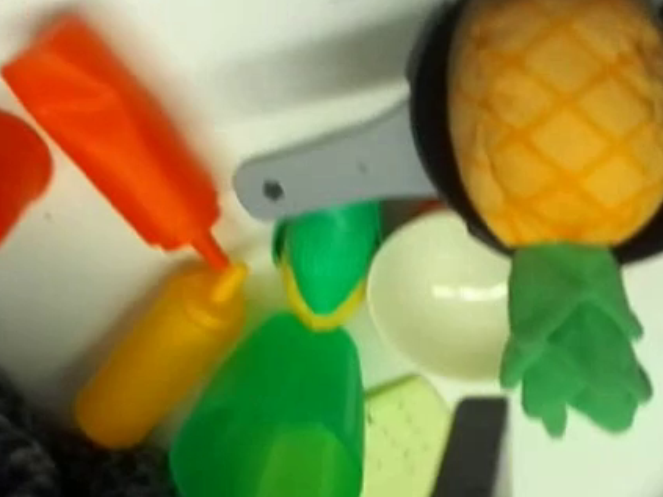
Query: Find which of the surface at <372, 425> and the surface at <297, 272> lies farther from the camera.
Result: surface at <372, 425>
Query: Work out how far the surface at <259, 312> is from the surface at <372, 425>. [centimetres] Just the number.
Result: 8.1
Query: For this image, determine the depth of the surface at <137, 170>. [centimetres] Just the number.
Result: 47.7
Query: How far are the surface at <229, 251> and the surface at <297, 272> from each other? [centimetres] Just the number.
Result: 5.4
Query: Depth reading at the surface at <259, 312>? [centimetres] Just the number.
Result: 54.2
